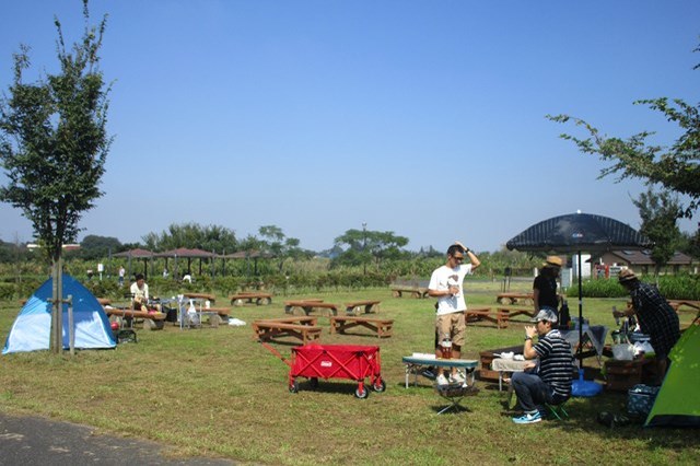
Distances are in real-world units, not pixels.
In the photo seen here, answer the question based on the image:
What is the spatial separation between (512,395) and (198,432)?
369 cm

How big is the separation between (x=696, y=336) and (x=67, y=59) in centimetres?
1052

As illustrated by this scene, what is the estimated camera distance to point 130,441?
6.55 metres

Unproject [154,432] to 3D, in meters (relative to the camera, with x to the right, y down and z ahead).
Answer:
(-1.95, 1.99, 6.78)

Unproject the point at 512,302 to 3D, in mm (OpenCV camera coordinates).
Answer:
(6017, 2573, 25188)

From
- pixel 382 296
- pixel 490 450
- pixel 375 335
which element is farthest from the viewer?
pixel 382 296

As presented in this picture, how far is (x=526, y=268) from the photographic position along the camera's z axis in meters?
56.3

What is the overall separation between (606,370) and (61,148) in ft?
30.3

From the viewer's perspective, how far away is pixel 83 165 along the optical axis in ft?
39.0

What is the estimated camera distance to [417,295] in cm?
2991

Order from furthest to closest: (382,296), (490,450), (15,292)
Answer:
(382,296) → (15,292) → (490,450)

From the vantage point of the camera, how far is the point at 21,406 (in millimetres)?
8047

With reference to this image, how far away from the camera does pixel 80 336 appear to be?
13.0 meters

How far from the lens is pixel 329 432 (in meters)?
6.95

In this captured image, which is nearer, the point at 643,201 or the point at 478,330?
the point at 478,330

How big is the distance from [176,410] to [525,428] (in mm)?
3935

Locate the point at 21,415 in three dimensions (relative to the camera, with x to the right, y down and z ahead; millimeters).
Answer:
(-3701, 2051, 7656)

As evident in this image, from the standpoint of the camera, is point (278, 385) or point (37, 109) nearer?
point (278, 385)

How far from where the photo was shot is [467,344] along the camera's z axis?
14.0m

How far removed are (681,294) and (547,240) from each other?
63.7 ft

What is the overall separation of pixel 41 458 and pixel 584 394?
20.3 feet

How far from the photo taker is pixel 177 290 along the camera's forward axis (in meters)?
29.5

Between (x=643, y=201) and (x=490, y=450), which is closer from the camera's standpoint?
(x=490, y=450)
